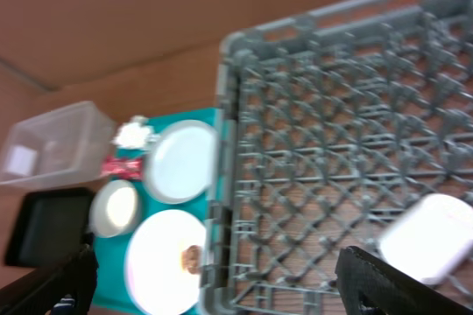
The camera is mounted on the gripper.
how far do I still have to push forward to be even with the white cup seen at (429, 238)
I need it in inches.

6.6 in

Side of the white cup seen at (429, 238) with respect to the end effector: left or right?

Right

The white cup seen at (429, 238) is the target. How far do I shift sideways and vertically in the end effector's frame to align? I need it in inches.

Right 9.0 in and down 5.3 in

